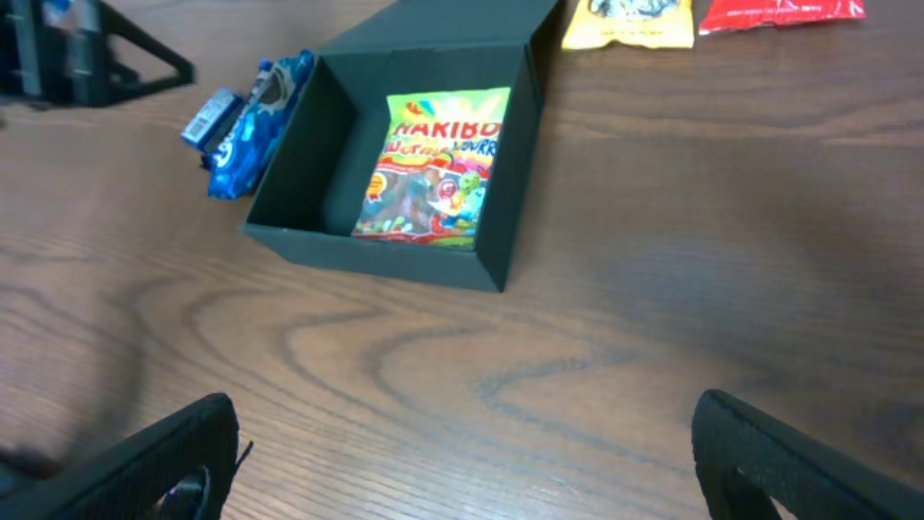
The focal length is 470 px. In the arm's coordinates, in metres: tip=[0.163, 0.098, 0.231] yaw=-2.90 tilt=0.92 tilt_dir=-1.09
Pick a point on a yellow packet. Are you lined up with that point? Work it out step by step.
Yellow packet: at (650, 23)
Spot straight below the gripper: (570, 468)
Offset right in the picture ≈ 0.107 m
Offset up in the picture ≈ 0.356 m
Picture right, in the arm's axes = (cos(yaw), sin(yaw)) = (cos(-2.90), sin(-2.90)) = (-0.971, -0.239)
Picture up, in the arm's axes = (-sin(yaw), cos(yaw)) = (0.239, -0.971)
Move = offset right × picture right + offset up × picture up = 0.107 × (-0.971, -0.239) + 0.356 × (0.239, -0.971) = (-0.019, -0.371) m
Goal = tip + move = (0.163, 0.098) + (-0.019, -0.371) = (0.144, -0.273) m
Distance to move = √((-0.019)² + (-0.371)²) = 0.371 m
Lined up (within 0.02 m)? 0.371 ≥ 0.02, so no
